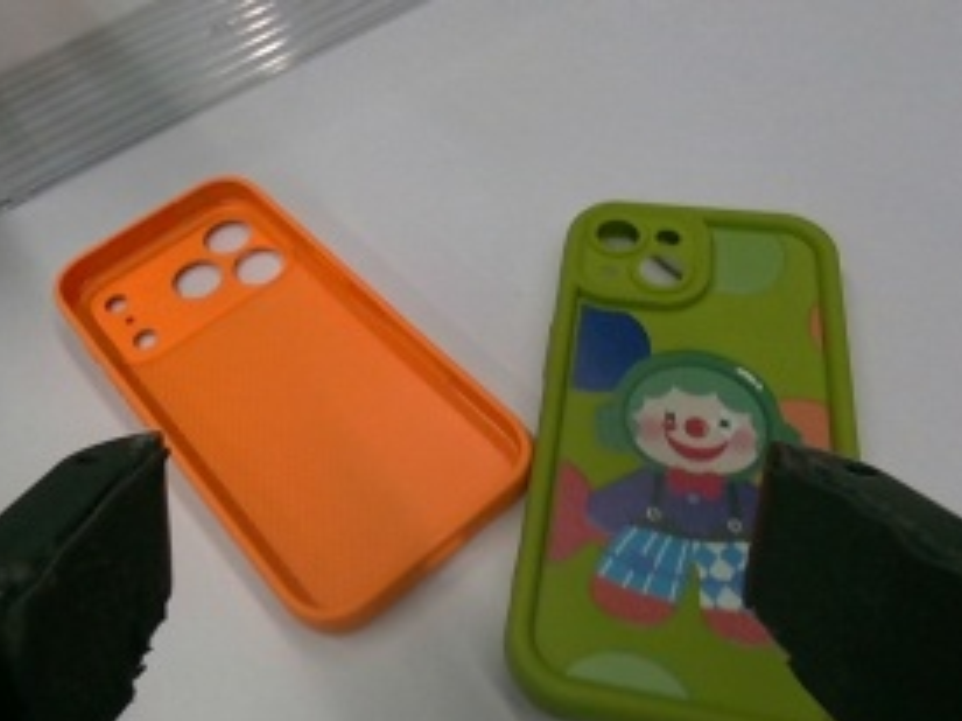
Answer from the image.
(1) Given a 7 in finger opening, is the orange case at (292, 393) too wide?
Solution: No.
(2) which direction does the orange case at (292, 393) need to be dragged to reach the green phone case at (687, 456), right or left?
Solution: Right.
